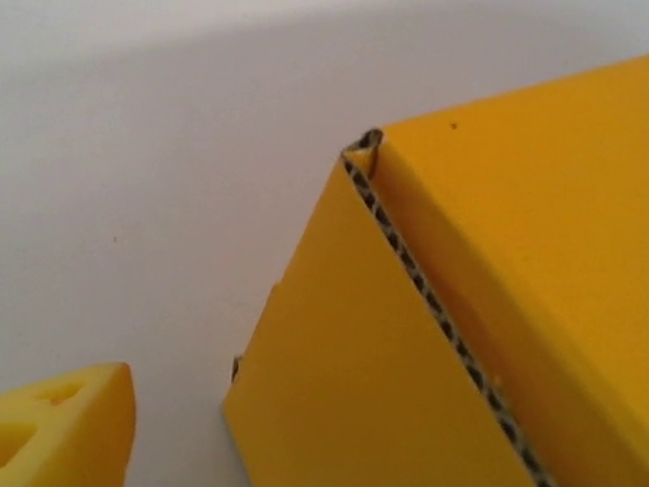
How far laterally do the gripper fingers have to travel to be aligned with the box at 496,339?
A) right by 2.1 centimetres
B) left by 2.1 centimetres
A

